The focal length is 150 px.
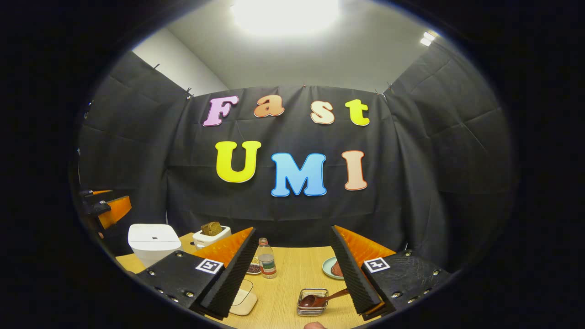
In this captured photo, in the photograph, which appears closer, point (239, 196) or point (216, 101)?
point (239, 196)

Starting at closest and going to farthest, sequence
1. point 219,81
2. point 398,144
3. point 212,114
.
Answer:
1. point 398,144
2. point 212,114
3. point 219,81

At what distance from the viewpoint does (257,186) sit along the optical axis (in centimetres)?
99.0

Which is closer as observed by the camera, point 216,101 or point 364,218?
point 364,218

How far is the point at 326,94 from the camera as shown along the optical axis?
115.7cm

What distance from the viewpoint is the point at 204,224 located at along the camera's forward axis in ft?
2.929

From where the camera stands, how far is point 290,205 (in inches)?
38.39

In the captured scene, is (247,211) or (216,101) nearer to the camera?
(247,211)

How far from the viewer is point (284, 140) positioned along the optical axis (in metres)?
1.051

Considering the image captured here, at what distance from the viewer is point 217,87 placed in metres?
2.302

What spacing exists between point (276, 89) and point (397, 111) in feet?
3.541

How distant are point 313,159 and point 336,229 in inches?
35.93

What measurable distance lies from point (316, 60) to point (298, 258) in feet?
9.374

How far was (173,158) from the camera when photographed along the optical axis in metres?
0.964

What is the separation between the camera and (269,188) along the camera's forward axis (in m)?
0.992

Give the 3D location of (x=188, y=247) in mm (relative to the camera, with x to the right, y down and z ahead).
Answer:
(-625, 548, 574)

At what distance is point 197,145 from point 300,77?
7.878 ft

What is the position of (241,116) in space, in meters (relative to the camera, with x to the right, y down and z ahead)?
(-0.426, -0.467, 1.083)

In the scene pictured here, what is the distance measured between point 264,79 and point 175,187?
2701mm

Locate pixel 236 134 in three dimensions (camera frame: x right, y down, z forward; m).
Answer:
(-0.436, -0.280, 1.046)

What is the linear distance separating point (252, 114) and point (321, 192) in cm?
85.8

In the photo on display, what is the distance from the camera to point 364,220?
36.01 inches

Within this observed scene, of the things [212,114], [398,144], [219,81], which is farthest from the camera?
[219,81]
